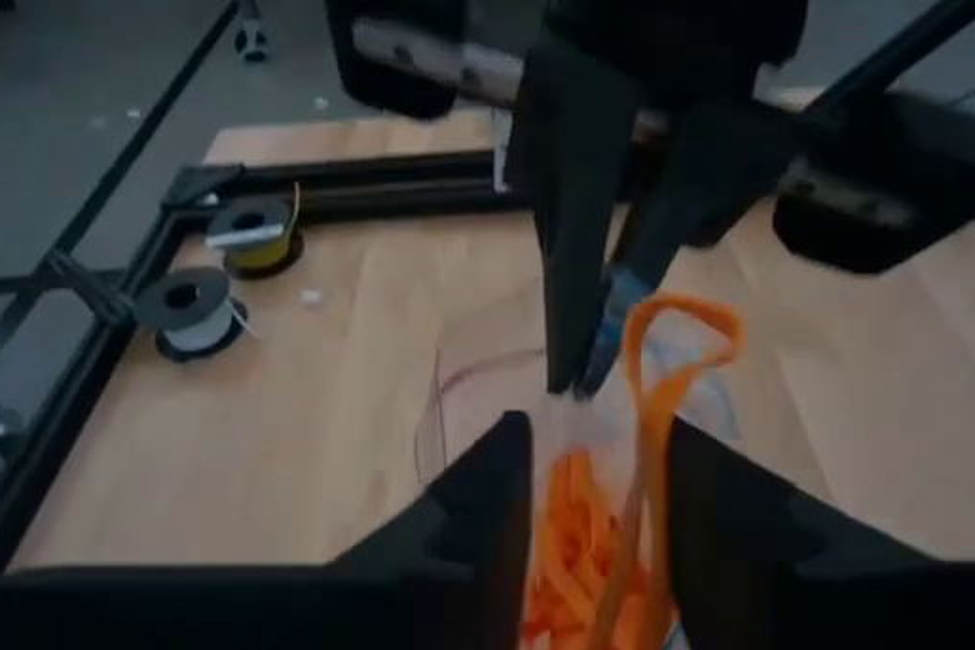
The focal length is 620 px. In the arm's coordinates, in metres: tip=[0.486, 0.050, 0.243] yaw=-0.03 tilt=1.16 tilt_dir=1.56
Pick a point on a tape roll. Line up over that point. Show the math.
Tape roll: at (186, 307)
Where the gripper would land: below the image
Offset right in the image ≈ -0.273 m
Offset up in the image ≈ 0.260 m
Image right, in the arm's axes = (cos(yaw), sin(yaw)) = (cos(-0.03), sin(-0.03)) = (1.000, -0.030)
Image up, in the arm's axes = (-sin(yaw), cos(yaw)) = (0.030, 1.000)
Move = offset right × image right + offset up × image up = -0.273 × (1.000, -0.030) + 0.260 × (0.030, 1.000) = (-0.265, 0.268) m
Goal = tip + move = (0.486, 0.050) + (-0.265, 0.268) = (0.221, 0.318) m
Distance to move = √((-0.265)² + 0.268²) = 0.377 m
Lined up before the move (within 0.02 m)? 0.377 ≥ 0.02, so no
